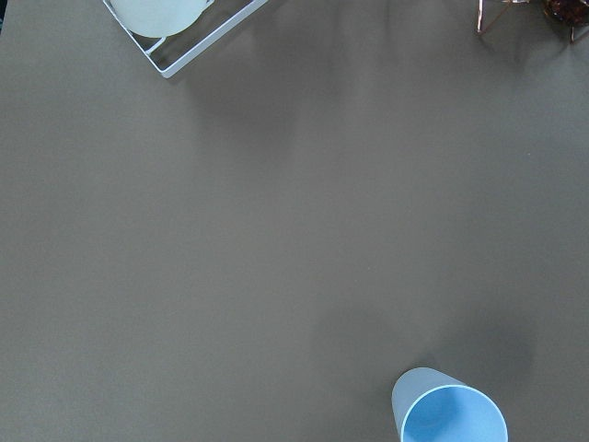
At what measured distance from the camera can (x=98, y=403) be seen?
388mm

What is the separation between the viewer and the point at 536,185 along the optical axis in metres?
0.397

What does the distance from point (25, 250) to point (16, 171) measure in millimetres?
74

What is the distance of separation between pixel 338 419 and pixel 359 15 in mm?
377

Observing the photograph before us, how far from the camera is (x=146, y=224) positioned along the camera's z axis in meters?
0.398

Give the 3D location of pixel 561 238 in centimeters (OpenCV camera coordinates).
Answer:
(24.6, 1.3, 39.4)

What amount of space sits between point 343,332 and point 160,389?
6.85 inches

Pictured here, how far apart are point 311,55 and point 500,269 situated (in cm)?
26.5

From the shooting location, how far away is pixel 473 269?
39.3 centimetres

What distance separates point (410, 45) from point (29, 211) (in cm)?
39.0

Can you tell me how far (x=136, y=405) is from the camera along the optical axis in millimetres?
388

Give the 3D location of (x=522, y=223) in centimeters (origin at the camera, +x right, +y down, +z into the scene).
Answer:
(21.0, 0.0, 39.5)

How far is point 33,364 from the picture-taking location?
1.279 feet

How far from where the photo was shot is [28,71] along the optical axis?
406mm

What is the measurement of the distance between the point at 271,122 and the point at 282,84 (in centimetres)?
3.7

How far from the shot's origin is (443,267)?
15.49 inches

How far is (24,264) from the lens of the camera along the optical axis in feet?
1.297

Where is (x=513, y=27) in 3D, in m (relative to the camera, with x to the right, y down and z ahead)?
(0.209, -0.187, 0.406)
